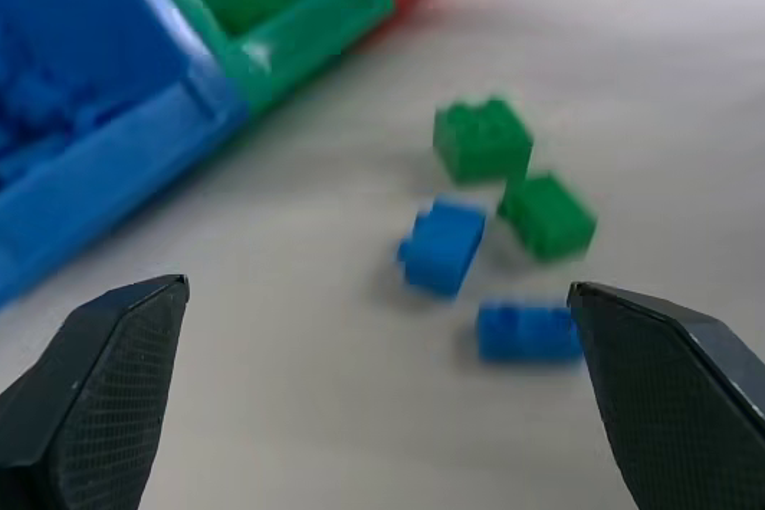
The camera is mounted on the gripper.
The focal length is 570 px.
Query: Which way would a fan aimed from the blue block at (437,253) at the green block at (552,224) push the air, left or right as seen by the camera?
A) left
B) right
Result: B) right
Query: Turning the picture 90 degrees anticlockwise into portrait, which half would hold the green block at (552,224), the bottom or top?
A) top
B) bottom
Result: A) top
